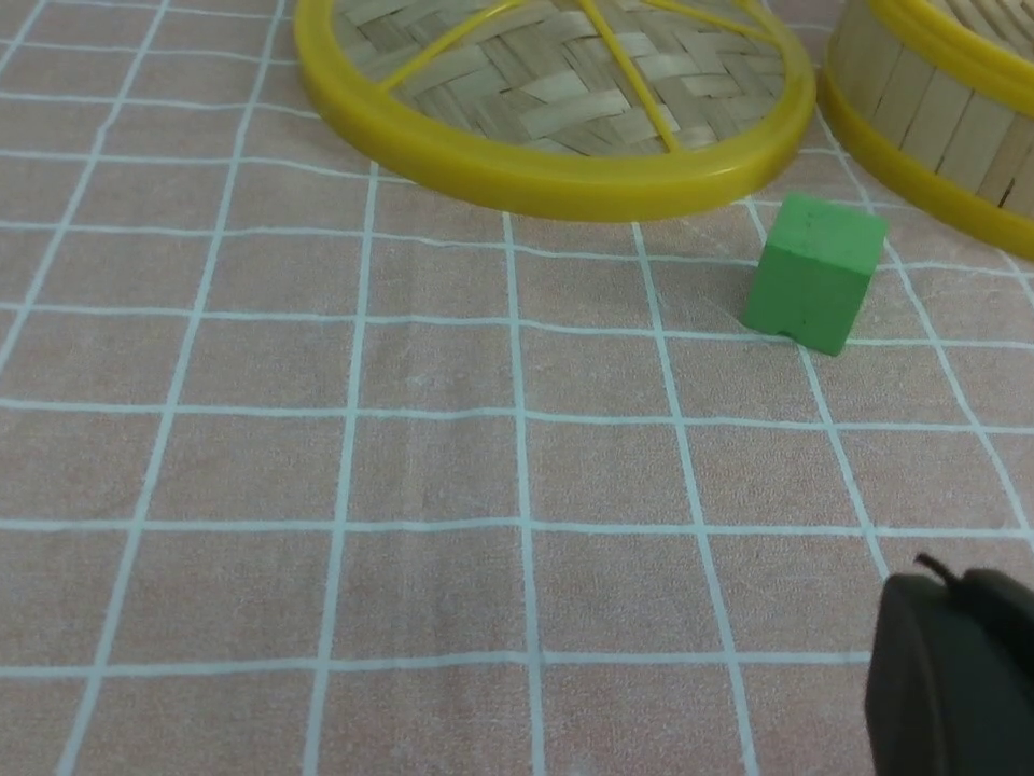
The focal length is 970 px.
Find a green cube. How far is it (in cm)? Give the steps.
Pixel: (821, 257)
Opposite edges: (792, 339), (837, 206)
Apparent size = sqrt((837 - 792)^2 + (339 - 206)^2) = 140 px
Real size ≈ 4.6 cm
Distance from the camera = focal length * real size / apparent size = 970 * 4.6 / 140 = 31.9 cm
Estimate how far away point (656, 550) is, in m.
0.261
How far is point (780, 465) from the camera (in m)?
0.289
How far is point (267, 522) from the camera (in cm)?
25.0
